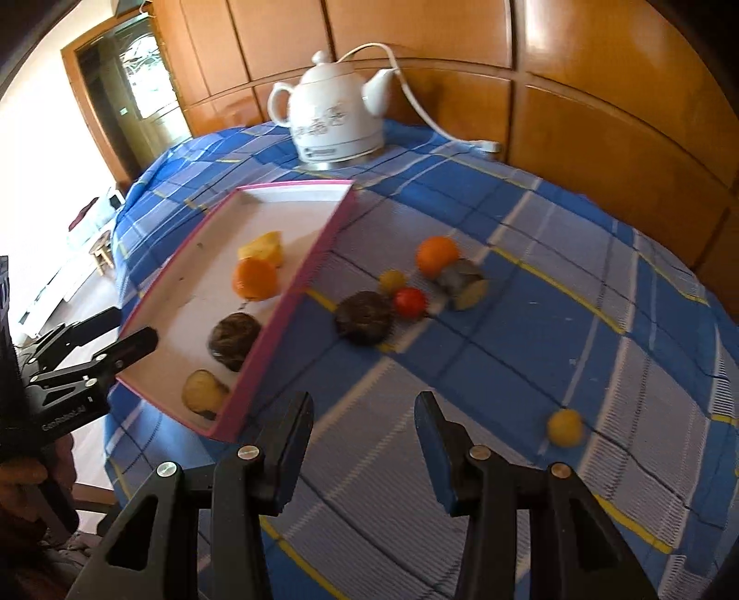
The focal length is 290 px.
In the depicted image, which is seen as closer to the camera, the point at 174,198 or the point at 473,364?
the point at 473,364

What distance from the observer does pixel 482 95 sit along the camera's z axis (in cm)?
31.0

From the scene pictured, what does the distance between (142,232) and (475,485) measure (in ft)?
2.05

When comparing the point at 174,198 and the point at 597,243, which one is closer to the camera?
the point at 597,243

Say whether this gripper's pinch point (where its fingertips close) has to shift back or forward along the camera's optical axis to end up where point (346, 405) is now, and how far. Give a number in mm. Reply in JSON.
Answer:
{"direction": "forward", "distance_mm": 59}

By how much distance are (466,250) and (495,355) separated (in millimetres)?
112

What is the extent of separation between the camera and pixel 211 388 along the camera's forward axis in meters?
0.18

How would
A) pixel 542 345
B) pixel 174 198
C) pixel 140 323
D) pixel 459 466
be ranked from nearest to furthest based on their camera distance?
pixel 459 466, pixel 542 345, pixel 140 323, pixel 174 198

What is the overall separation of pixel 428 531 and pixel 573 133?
49.1 cm

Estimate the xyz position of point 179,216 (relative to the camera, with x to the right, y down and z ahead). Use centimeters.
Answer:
(-31.7, -18.3, 39.0)

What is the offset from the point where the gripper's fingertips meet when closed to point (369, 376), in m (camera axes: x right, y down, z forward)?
(0.003, 0.002, 0.070)

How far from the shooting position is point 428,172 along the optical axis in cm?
34.4

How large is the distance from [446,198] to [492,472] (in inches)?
12.36

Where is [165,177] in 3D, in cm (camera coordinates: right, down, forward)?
(-59.5, -43.3, 61.5)

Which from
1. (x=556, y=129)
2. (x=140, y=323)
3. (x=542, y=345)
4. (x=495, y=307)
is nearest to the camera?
(x=542, y=345)

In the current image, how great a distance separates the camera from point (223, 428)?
16.2cm

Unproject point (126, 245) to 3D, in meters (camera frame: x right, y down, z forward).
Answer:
(-0.480, -0.156, 0.410)

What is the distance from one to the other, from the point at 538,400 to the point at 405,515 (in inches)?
4.80

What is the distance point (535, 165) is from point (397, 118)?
0.28 m

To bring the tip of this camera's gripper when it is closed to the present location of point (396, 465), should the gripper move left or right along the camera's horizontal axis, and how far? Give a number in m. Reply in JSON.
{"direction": "right", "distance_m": 0.019}

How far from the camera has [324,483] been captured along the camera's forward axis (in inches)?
6.24

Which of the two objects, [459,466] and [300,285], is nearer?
[459,466]

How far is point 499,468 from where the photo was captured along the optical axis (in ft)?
0.22

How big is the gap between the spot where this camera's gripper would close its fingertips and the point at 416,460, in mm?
69

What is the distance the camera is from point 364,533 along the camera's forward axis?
0.452ft

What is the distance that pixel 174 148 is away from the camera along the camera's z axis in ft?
2.14

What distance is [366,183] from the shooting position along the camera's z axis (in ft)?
1.12
